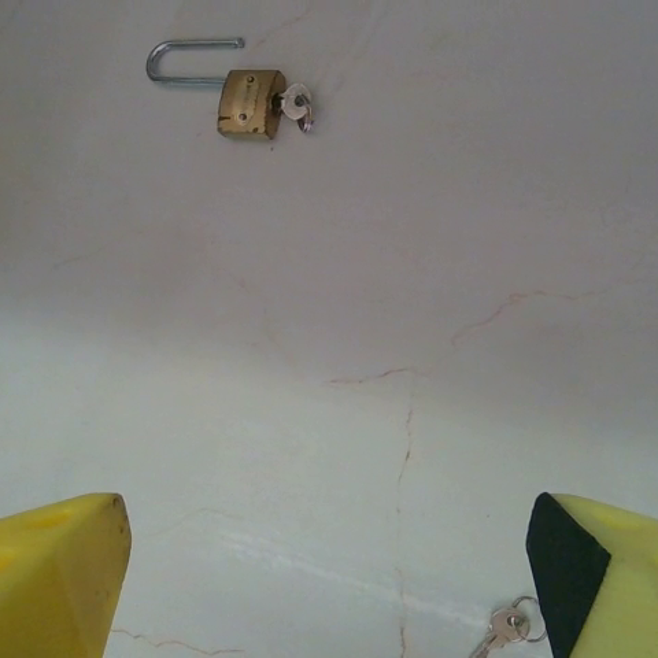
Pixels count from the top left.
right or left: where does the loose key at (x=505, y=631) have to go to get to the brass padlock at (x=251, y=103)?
left
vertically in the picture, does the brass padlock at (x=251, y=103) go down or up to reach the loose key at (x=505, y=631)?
down
